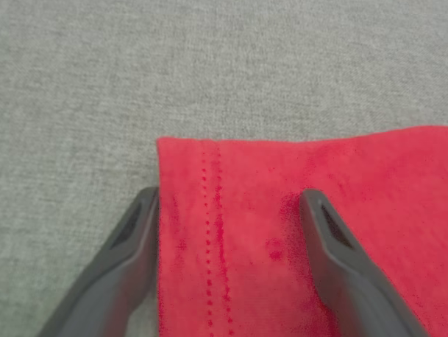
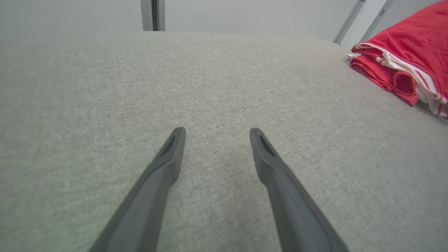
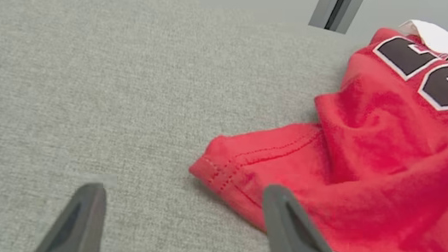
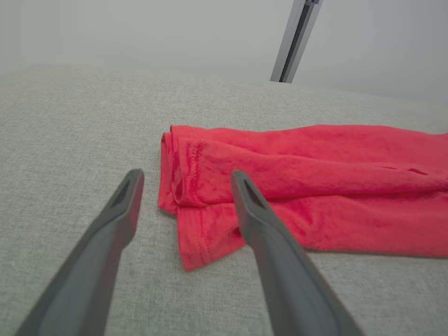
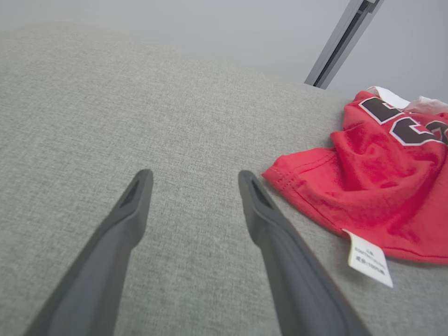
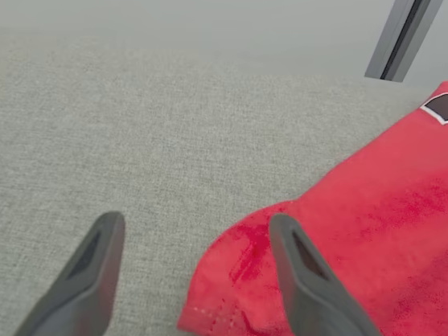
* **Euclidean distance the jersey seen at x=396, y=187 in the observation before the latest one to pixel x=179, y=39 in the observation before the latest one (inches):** 24.7
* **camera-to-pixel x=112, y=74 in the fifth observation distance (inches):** 9.1
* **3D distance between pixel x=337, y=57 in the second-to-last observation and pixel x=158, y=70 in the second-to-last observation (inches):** 22.4
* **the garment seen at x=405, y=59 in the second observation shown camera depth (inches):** 10.4
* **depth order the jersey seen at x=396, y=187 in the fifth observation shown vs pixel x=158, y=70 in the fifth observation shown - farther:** pixel x=158, y=70 in the fifth observation shown
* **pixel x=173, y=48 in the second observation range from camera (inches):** 8.2
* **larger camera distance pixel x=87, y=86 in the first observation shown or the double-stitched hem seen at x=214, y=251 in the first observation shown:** pixel x=87, y=86 in the first observation shown
